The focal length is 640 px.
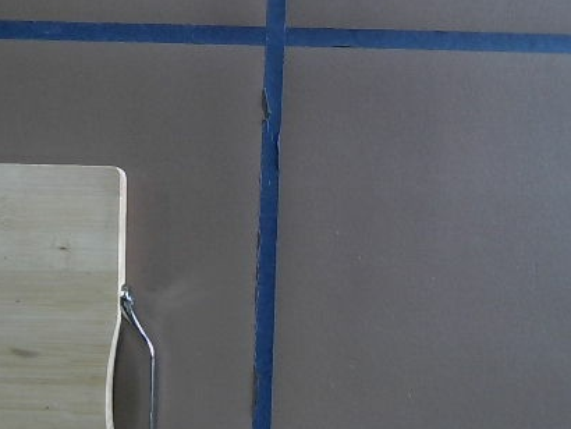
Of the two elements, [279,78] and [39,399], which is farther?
[279,78]

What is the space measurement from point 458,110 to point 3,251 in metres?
0.256

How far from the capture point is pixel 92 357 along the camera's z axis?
1.080ft

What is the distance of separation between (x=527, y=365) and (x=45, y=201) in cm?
27.4

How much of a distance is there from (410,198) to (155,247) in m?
0.142

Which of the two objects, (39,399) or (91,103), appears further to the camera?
(91,103)

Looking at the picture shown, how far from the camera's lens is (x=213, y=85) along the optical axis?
35.6cm

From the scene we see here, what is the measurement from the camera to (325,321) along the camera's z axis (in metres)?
0.352

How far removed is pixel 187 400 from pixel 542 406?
194mm

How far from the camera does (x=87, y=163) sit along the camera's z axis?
1.142 feet

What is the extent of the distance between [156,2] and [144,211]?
115 millimetres

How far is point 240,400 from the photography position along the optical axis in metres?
0.346

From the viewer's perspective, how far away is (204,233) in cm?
35.0

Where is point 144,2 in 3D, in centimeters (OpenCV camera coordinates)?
(-7.8, -11.6, 35.6)

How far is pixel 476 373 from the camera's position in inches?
13.97

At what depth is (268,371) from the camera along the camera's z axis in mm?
348

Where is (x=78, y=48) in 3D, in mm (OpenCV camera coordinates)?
(-113, -91, 352)

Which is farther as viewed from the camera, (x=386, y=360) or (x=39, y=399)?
(x=386, y=360)

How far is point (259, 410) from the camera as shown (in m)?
0.346

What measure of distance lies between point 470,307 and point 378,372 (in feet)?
0.202

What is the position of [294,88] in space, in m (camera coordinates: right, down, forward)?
(0.005, -0.069, 0.358)
